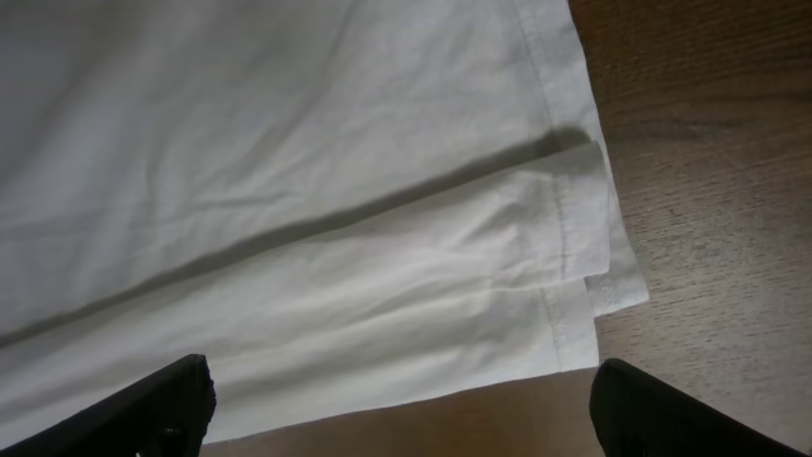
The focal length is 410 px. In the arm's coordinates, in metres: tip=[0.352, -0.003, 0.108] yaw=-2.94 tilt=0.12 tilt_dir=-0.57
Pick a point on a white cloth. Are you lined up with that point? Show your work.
White cloth: pixel (216, 121)
Where the gripper would land: (424, 219)
Gap right in the image ≈ -0.100 m
Gap up in the image ≈ 0.046 m
Image right, in the arm's axes = (cos(yaw), sin(yaw)) = (cos(-2.94), sin(-2.94)) = (-0.980, -0.200)
Image up, in the arm's axes = (-sin(yaw), cos(yaw)) = (0.200, -0.980)
Move = gap right · image right + gap up · image up = -0.100 · (-0.980, -0.200) + 0.046 · (0.200, -0.980) = (0.107, -0.025) m
New position = tip + move = (0.352, -0.003) + (0.107, -0.025) = (0.459, -0.028) m
Distance to move = √(0.107² + (-0.025)²) = 0.110 m
Lined up (within 0.02 m)? 0.110 ≥ 0.02, so no
